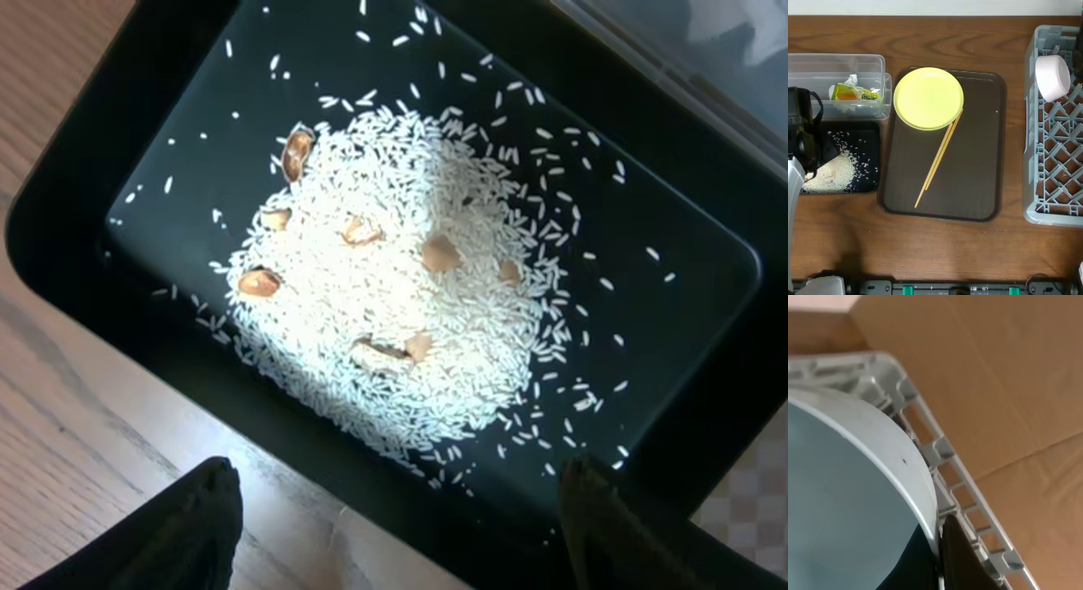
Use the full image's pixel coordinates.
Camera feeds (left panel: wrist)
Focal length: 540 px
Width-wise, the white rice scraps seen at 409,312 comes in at fourteen centimetres.
